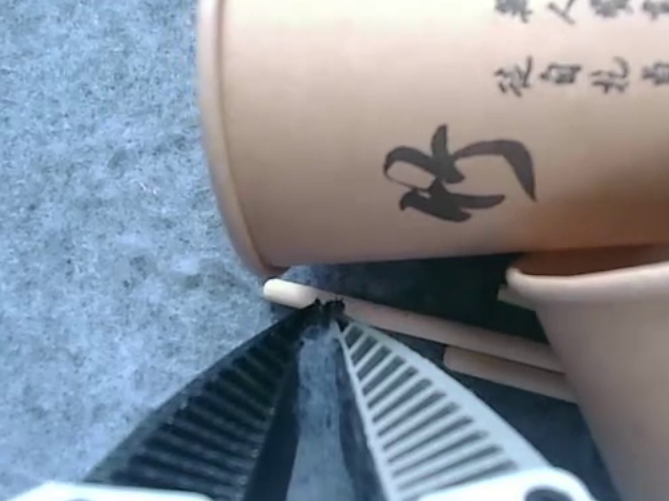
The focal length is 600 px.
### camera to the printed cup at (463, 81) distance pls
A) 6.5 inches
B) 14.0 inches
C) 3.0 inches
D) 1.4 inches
C)

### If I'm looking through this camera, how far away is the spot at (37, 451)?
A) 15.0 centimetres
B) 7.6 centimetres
A)

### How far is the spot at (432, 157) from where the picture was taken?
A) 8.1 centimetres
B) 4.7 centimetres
A)

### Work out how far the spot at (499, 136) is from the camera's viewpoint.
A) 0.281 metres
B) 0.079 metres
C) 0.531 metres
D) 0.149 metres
B)

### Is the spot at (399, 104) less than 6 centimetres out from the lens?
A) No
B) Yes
A)

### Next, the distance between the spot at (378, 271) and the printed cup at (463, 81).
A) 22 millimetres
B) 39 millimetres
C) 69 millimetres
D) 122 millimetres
C)

